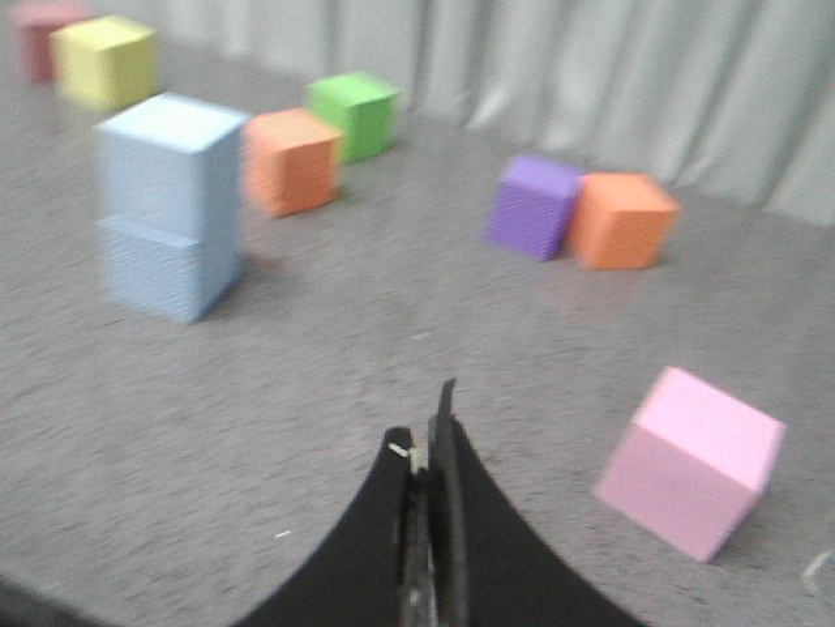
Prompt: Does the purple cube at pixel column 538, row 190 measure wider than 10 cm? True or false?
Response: False.

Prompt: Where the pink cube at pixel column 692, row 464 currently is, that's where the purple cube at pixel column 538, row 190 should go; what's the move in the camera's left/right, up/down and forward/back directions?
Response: Right by 3 cm / down by 17 cm / back by 21 cm.

